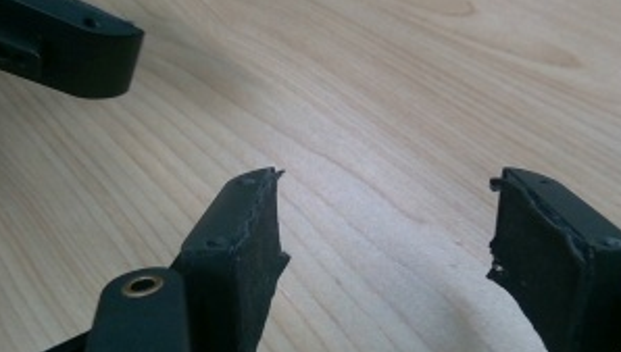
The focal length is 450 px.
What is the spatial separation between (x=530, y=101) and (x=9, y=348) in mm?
198

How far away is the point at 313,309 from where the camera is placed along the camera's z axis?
0.464 ft

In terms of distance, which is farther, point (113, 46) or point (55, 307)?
point (55, 307)

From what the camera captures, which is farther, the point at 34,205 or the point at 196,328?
the point at 34,205

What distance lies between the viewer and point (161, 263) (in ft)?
0.519

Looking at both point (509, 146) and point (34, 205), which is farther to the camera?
point (34, 205)

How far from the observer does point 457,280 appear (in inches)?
5.43

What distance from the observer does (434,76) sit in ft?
0.590

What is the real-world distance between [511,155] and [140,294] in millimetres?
134

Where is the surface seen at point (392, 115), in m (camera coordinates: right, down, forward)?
(0.032, -0.023, 0.173)

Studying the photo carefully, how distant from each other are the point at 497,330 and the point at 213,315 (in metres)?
0.093

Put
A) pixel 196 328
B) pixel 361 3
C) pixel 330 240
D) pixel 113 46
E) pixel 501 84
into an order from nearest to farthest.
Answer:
1. pixel 196 328
2. pixel 113 46
3. pixel 330 240
4. pixel 501 84
5. pixel 361 3

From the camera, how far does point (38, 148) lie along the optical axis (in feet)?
0.637

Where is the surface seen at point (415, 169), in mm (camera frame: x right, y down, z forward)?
(38, -2, 159)

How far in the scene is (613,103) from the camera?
0.524ft

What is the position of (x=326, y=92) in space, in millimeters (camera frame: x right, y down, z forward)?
(7, -34, 184)

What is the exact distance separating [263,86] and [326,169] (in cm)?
5.0

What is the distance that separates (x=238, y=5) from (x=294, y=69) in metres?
0.053

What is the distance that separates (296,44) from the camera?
0.200 metres

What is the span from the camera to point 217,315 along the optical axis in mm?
72

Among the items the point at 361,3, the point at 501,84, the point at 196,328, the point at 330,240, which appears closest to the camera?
the point at 196,328

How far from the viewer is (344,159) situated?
167mm

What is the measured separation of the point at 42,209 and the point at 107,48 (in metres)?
0.094
